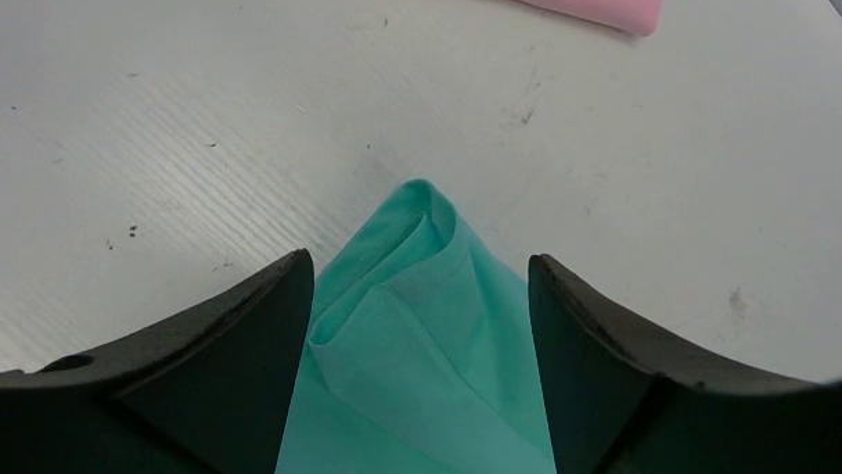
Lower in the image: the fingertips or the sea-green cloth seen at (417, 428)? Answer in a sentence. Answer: The sea-green cloth seen at (417, 428) is lower in the image.
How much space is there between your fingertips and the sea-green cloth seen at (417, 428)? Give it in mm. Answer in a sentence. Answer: Measured from the fingertips, the sea-green cloth seen at (417, 428) is 132 mm away.
